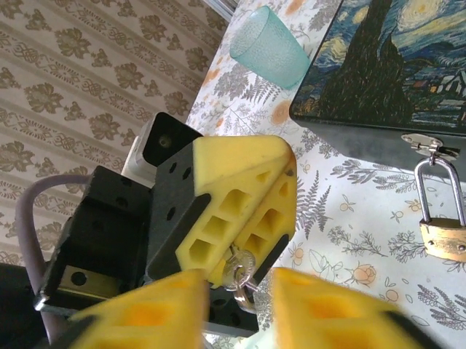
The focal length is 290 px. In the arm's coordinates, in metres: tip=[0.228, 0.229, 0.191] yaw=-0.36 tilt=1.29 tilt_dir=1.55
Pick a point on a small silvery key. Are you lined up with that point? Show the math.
Small silvery key: pixel (239, 280)
Going straight down, the gripper lands at: (444, 340)
Gap right in the picture ≈ -0.017 m
Gap up in the picture ≈ 0.009 m
Picture right, in the arm's axes = (cos(yaw), sin(yaw)) = (cos(-0.36), sin(-0.36)) = (0.936, -0.352)
Picture up, in the arm's axes = (-sin(yaw), cos(yaw)) = (0.352, 0.936)
Move = gap right × picture right + gap up × picture up = -0.017 × (0.936, -0.352) + 0.009 × (0.352, 0.936) = (-0.013, 0.014) m
Target = tip + move = (0.228, 0.229) + (-0.013, 0.014) = (0.215, 0.243) m
Distance to move = √((-0.013)² + 0.014²) = 0.019 m
Lined up (within 0.02 m)? 0.019 < 0.02, so yes
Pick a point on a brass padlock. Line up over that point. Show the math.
Brass padlock: pixel (444, 236)
Going straight down, the gripper lands at: (444, 340)
Gap right in the picture ≈ 0.033 m
Gap up in the picture ≈ 0.053 m
Picture right, in the arm's axes = (cos(yaw), sin(yaw)) = (cos(-0.36), sin(-0.36)) = (0.936, -0.352)
Picture up, in the arm's axes = (-sin(yaw), cos(yaw)) = (0.352, 0.936)
Move = gap right × picture right + gap up × picture up = 0.033 × (0.936, -0.352) + 0.053 × (0.352, 0.936) = (0.050, 0.038) m
Target = tip + move = (0.228, 0.229) + (0.050, 0.038) = (0.278, 0.267) m
Distance to move = √(0.050² + 0.038²) = 0.063 m
Lined up to begin with (within 0.02 m)? 0.063 ≥ 0.02, so no
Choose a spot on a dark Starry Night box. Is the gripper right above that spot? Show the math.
Dark Starry Night box: pixel (378, 65)
Going straight down, the gripper lands at: (444, 340)
Gap right in the picture ≈ 0.059 m (measured in the arm's xy plane; from this camera angle, the point appears left of the landing spot)
Gap up in the picture ≈ 0.155 m
Picture right, in the arm's axes = (cos(yaw), sin(yaw)) = (cos(-0.36), sin(-0.36)) = (0.936, -0.352)
Picture up, in the arm's axes = (-sin(yaw), cos(yaw)) = (0.352, 0.936)
Move = gap right × picture right + gap up × picture up = 0.059 × (0.936, -0.352) + 0.155 × (0.352, 0.936) = (0.110, 0.124) m
Target = tip + move = (0.228, 0.229) + (0.110, 0.124) = (0.338, 0.353) m
Distance to move = √(0.110² + 0.124²) = 0.166 m
Lined up (within 0.02 m)? 0.166 ≥ 0.02, so no
